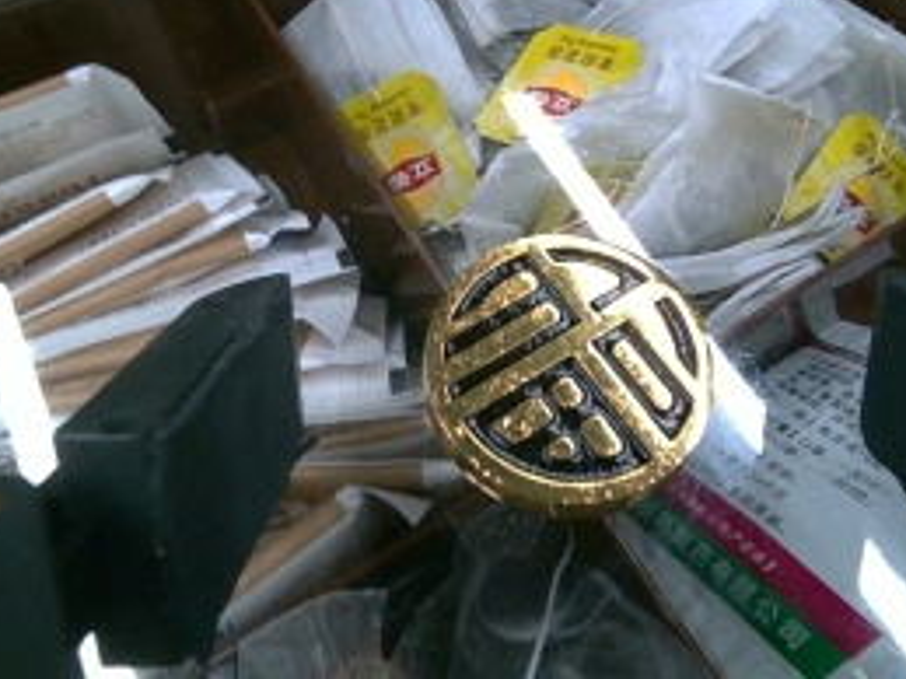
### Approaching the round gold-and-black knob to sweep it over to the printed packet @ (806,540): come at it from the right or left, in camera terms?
Left

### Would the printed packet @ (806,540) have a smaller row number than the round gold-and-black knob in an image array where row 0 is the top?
No

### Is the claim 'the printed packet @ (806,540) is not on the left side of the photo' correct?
Yes

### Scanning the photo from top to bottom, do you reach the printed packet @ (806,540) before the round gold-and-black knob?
No

